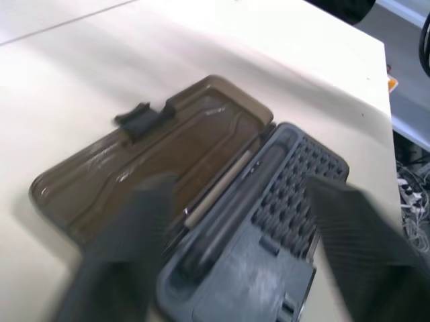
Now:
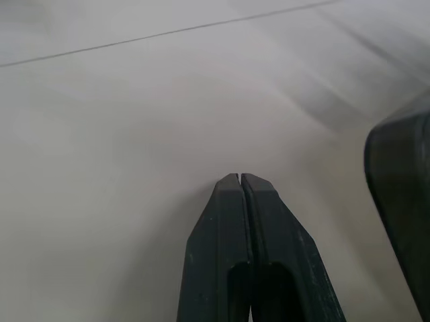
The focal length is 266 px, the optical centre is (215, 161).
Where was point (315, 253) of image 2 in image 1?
on the gripper
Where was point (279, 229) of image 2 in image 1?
on the gripper
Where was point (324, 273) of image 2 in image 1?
on the gripper
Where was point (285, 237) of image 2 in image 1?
on the gripper
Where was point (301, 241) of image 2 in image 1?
on the gripper
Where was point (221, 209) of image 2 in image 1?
on the gripper
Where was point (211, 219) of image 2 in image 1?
on the gripper
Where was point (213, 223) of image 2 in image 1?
on the gripper
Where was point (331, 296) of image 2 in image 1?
on the gripper
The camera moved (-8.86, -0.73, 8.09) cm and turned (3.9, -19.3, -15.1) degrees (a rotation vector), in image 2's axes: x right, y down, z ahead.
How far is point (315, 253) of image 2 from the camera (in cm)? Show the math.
Match in image 1: it moves with the camera, so can't triangulate
Estimated depth ≈ 6.2 cm
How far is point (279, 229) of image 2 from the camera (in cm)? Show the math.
Match in image 1: it moves with the camera, so can't triangulate
Estimated depth ≈ 6.5 cm
